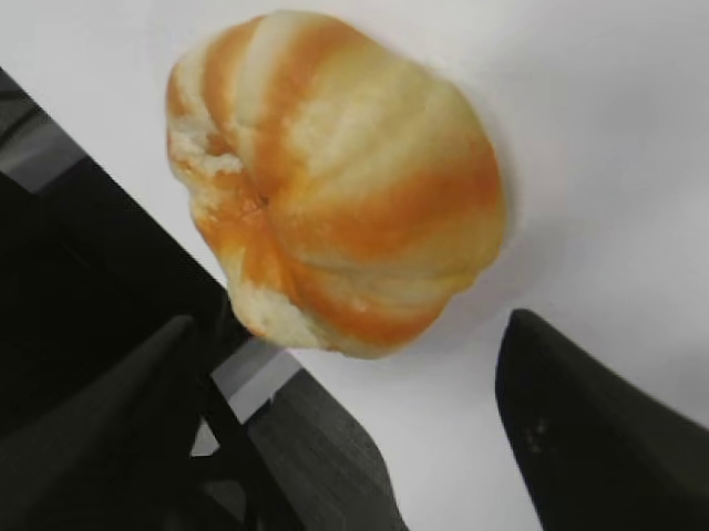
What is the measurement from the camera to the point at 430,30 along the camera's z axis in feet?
0.47

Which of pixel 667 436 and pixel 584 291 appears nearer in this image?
pixel 667 436

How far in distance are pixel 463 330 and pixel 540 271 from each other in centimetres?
3.4

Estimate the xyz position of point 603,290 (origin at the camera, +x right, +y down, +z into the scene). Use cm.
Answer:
(7.1, 1.3, 15.9)

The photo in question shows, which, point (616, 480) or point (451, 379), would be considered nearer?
point (616, 480)

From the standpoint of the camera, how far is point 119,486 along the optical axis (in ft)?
0.27

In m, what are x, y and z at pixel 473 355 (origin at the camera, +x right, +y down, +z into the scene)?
(0.040, 0.037, 0.185)

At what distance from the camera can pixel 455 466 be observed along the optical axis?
20.9 cm

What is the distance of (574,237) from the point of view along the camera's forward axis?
15.4 cm

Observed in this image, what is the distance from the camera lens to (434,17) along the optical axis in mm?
141

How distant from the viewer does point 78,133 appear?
203mm

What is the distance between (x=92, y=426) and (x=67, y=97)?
0.16 meters

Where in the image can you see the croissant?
(334, 178)

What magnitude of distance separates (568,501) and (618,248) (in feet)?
0.27

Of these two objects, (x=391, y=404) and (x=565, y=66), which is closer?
(x=565, y=66)

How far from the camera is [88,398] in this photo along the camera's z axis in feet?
0.28

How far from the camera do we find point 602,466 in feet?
0.25

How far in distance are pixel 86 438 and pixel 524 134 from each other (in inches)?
4.79
